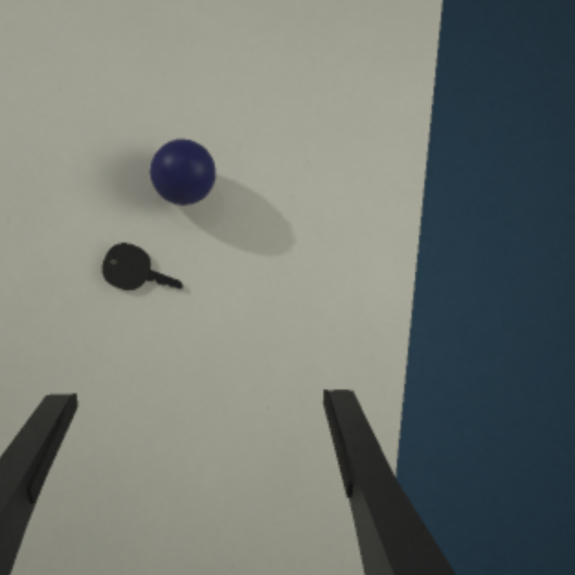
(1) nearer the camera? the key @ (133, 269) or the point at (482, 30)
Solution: Pretty sure it's the key @ (133, 269).
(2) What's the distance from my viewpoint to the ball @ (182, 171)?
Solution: Its depth is about 29.0 cm.
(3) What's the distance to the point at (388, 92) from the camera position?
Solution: 39.4 cm from the camera.
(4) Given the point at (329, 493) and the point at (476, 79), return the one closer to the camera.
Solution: That would be the point at (329, 493).
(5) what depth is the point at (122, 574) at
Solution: Close to 28.4 cm.
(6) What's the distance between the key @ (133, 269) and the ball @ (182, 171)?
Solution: Just about 6.6 cm.
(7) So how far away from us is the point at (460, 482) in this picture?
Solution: Approximately 108.0 cm.
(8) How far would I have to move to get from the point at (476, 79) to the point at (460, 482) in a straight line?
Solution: About 90.8 cm apart.
